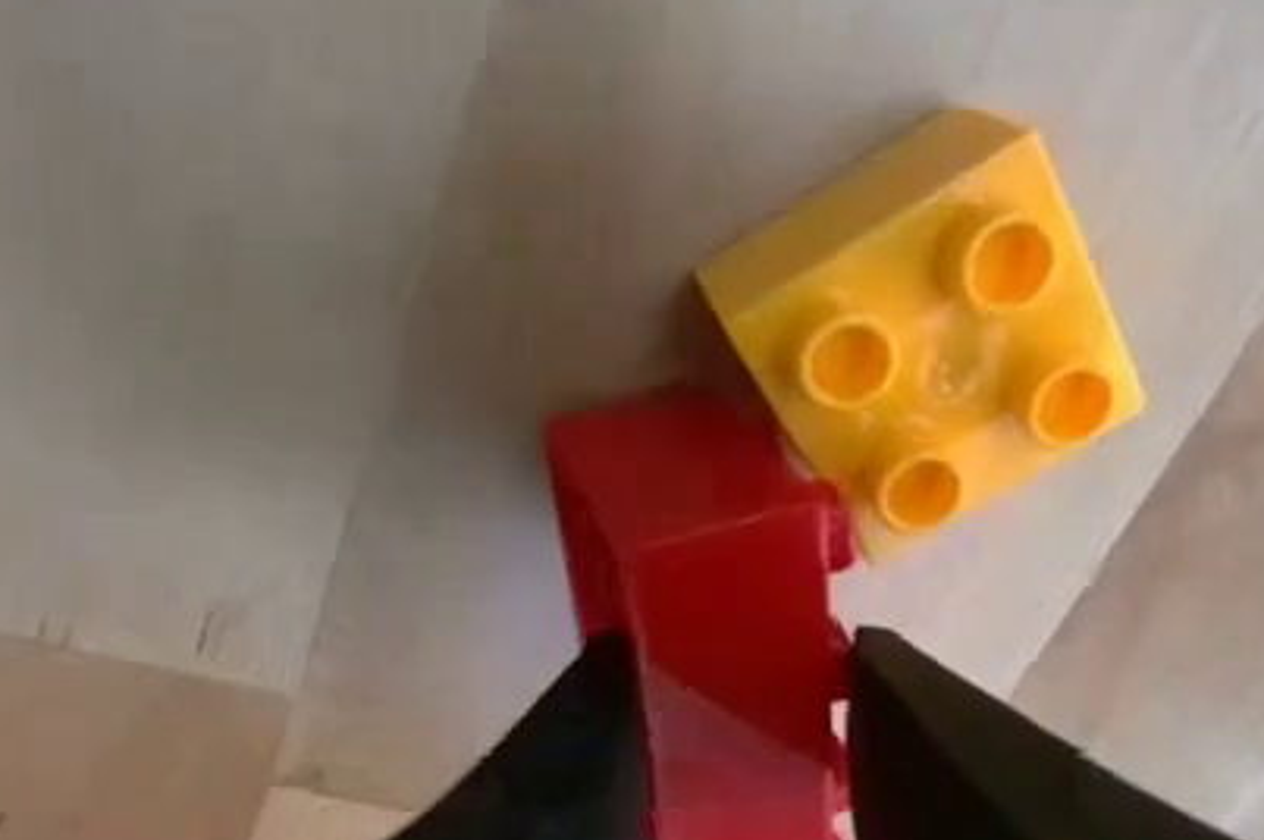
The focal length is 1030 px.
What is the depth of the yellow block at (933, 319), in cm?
10.3
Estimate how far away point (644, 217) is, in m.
0.106
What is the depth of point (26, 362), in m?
0.107
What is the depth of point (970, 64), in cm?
10.2
